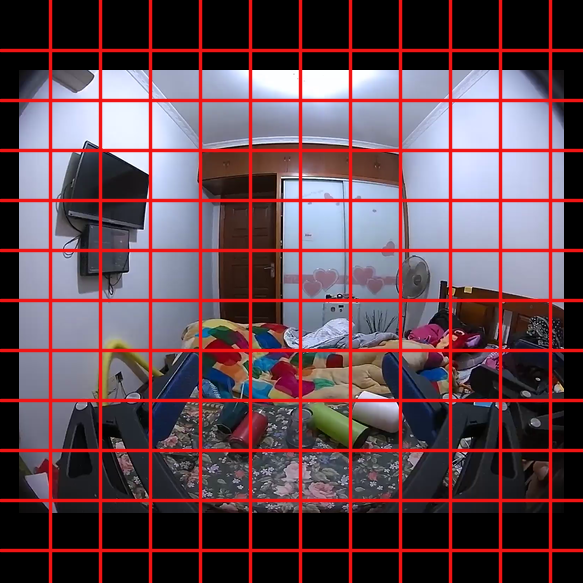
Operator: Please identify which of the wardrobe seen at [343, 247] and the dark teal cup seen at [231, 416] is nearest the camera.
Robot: The dark teal cup.
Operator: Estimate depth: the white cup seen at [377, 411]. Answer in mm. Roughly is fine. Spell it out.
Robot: Four hundred forty-one millimetres.
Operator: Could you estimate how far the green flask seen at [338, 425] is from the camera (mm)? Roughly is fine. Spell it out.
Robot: Four hundred twenty-seven millimetres.
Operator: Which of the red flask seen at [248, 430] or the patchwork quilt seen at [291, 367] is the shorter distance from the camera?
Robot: The red flask.
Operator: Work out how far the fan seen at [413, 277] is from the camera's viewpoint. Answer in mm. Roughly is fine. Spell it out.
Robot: One thousand eight hundred forty-seven millimetres.
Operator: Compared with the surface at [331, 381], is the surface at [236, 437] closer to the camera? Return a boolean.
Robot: True
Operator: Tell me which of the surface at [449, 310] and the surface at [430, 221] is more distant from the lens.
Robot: The surface at [430, 221].
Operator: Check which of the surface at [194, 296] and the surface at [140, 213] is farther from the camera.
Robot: The surface at [194, 296].
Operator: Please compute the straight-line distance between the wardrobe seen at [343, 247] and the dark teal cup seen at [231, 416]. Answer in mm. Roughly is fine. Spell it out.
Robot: Two thousand two hundred nineteen millimetres.
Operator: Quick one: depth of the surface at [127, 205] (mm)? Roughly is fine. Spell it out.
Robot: One thousand seventy-six millimetres.
